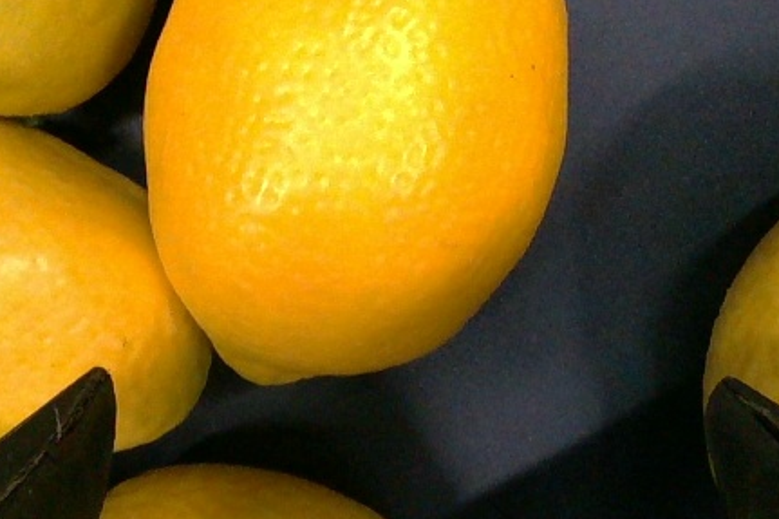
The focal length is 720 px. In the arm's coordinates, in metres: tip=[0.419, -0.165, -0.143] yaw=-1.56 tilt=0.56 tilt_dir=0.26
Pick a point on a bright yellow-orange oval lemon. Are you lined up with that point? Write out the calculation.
Bright yellow-orange oval lemon: pixel (351, 103)
Going straight down, the gripper lands at: (412, 387)
Error right in the image ~ -0.007 m
Error up in the image ~ 0.038 m
Image right, in the arm's axes = (cos(yaw), sin(yaw)) = (cos(-1.56), sin(-1.56)) = (0.011, -1.000)
Image up, in the arm's axes = (-sin(yaw), cos(yaw)) = (1.000, 0.011)
Move = error right * image right + error up * image up = -0.007 * (0.011, -1.000) + 0.038 * (1.000, 0.011) = (0.038, 0.007) m
Target = tip + move = (0.419, -0.165) + (0.038, 0.007) = (0.457, -0.158) m
Distance to move = sqrt(0.038**2 + 0.007**2) = 0.039 m
Lined up (within 0.02 m)? 0.039 >= 0.02, so no
